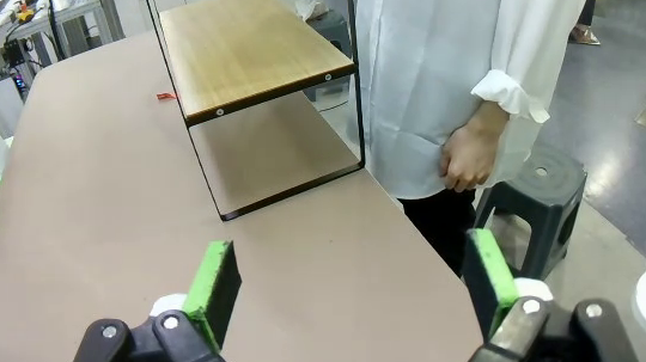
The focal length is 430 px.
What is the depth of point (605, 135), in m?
1.786
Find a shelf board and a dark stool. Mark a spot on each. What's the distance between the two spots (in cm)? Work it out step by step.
Shelf board: at (243, 51), depth ≈ 55.2 cm
Dark stool: at (546, 191), depth ≈ 108.6 cm
Gap across the image ≈ 76.4 cm
Depth gap = 108.6 − 55.2 = 53.4 cm
Total distance = √(gap across the image² + depth gap²) = √(76.4² + 53.4²) = 93.2 cm
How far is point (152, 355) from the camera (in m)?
0.086
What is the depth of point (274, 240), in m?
0.496
